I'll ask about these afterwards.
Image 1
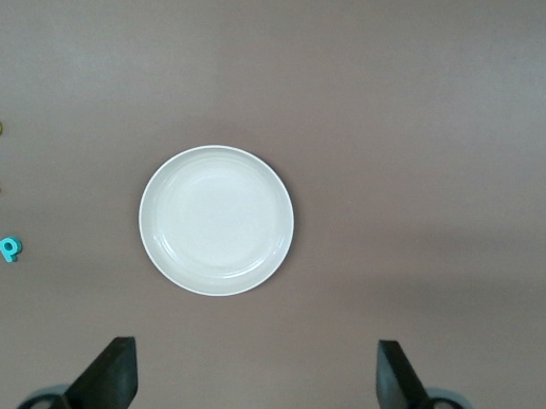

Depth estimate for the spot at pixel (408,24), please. Approx. 0.501m.
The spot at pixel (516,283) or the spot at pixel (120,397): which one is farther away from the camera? The spot at pixel (516,283).
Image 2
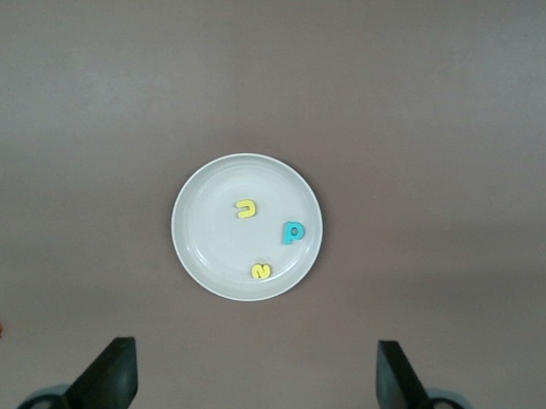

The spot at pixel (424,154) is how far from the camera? Approx. 0.533m.
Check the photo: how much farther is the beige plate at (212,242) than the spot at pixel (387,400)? Approx. 0.434m.
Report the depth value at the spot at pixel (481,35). Approx. 0.505m.
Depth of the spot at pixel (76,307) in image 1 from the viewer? Approx. 0.581m.
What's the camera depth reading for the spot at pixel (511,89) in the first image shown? Approx. 0.510m.
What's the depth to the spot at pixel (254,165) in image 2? Approx. 0.537m.
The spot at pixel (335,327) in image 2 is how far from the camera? Approx. 0.577m.
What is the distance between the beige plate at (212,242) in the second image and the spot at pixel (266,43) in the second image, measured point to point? Approx. 0.272m.
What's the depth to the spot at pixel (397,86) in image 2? Approx. 0.522m.
